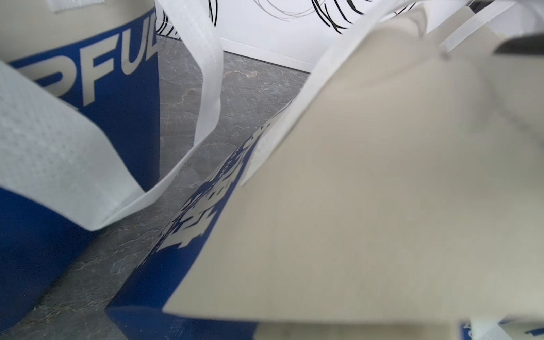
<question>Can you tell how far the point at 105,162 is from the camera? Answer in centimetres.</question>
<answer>8.5</answer>
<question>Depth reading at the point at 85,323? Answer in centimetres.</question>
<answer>20.7</answer>
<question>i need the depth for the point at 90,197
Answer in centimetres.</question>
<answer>8.5</answer>
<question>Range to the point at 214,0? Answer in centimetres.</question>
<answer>45.5</answer>
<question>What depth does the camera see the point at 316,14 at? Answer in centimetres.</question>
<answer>51.1</answer>
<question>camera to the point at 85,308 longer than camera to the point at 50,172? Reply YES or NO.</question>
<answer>YES</answer>
